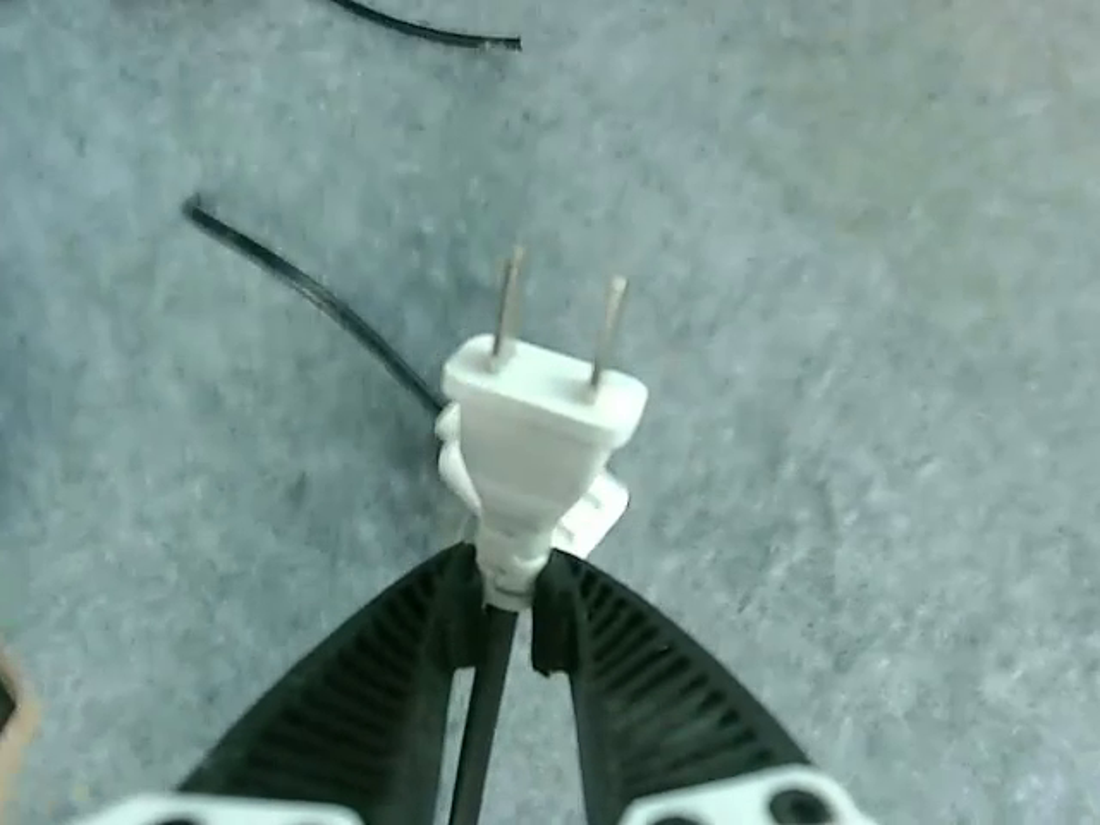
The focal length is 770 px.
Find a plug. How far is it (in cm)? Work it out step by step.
Location: (543, 420)
Endpoints: (444, 373), (602, 469)
Apparent span = sqrt((602 - 444)**2 + (469 - 373)**2) = 185 px
Actual span ~ 2.6 cm
Depth = focal length * actual span / apparent span = 770 * 2.6 / 185 = 10.8 cm
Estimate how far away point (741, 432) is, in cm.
24.2
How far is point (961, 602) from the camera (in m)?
0.237
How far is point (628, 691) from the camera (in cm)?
9.5
